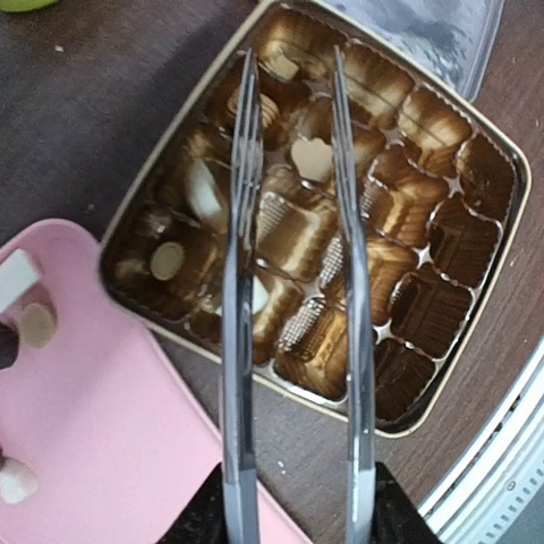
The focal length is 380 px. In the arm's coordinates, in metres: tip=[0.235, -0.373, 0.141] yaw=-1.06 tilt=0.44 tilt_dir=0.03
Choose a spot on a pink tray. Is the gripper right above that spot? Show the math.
Pink tray: pixel (95, 408)
Going straight down, the gripper lands at: (251, 363)
Offset right in the picture ≈ -0.098 m
Offset up in the picture ≈ -0.029 m
Picture right, in the arm's axes = (cos(yaw), sin(yaw)) = (cos(-1.06), sin(-1.06)) = (0.489, -0.872)
Picture up, in the arm's axes = (-sin(yaw), cos(yaw)) = (0.872, 0.489)
Move = offset right · picture right + offset up · picture up = -0.098 · (0.489, -0.872) + (-0.029) · (0.872, 0.489) = (-0.073, 0.071) m
New position = tip + move = (0.235, -0.373) + (-0.073, 0.071) = (0.162, -0.302) m
Length of the move = √((-0.073)² + 0.071²) = 0.102 m
Lined up (within 0.02 m)? 0.102 ≥ 0.02, so no
